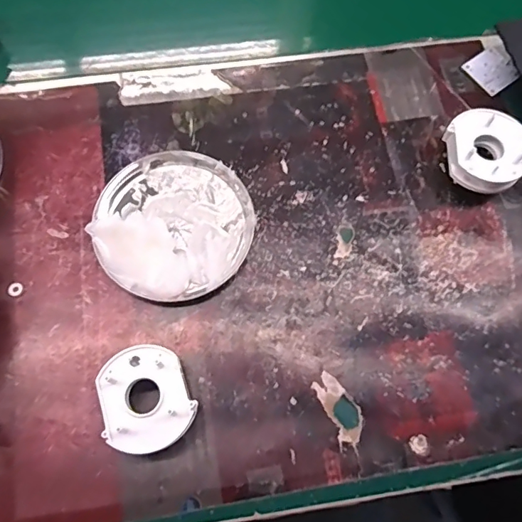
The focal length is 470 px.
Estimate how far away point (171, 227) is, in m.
0.366
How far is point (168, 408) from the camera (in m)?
0.321
